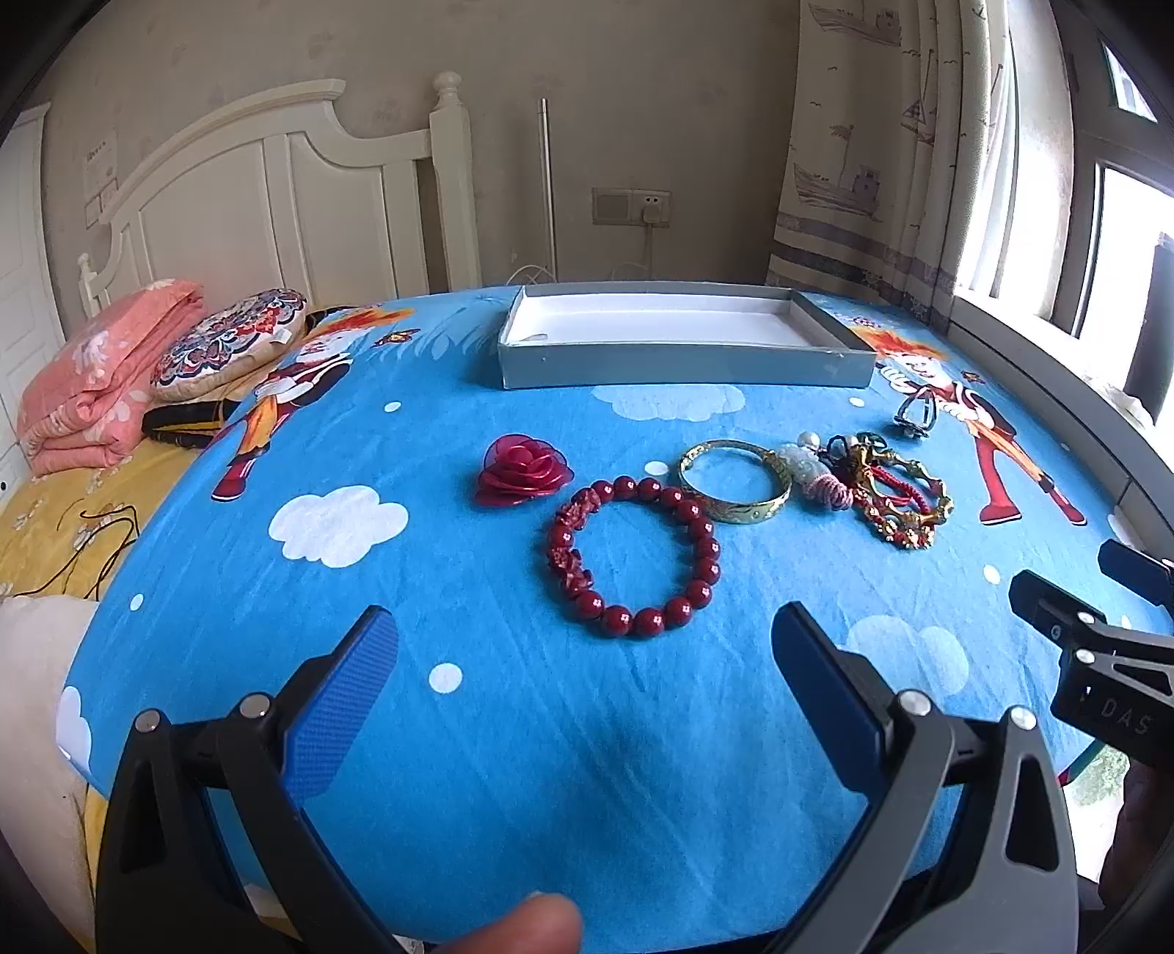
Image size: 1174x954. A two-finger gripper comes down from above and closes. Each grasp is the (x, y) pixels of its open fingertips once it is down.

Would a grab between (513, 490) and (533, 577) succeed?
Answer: No

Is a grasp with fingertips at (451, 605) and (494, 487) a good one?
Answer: No

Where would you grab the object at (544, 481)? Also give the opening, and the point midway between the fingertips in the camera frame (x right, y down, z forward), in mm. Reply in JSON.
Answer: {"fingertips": [[479, 522], [573, 447]], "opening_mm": 71, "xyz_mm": [-27, 0, 225]}

